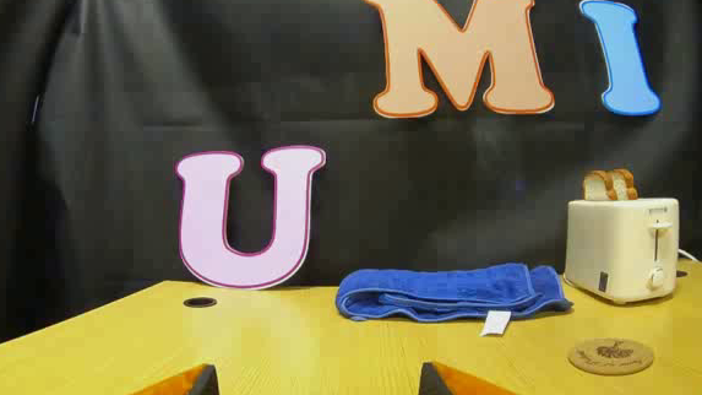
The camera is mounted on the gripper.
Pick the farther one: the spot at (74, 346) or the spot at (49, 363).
The spot at (74, 346).

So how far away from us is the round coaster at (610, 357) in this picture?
Around 11.4 in.

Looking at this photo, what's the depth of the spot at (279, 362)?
Around 14.1 in.

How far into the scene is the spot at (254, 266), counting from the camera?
Around 27.2 in.

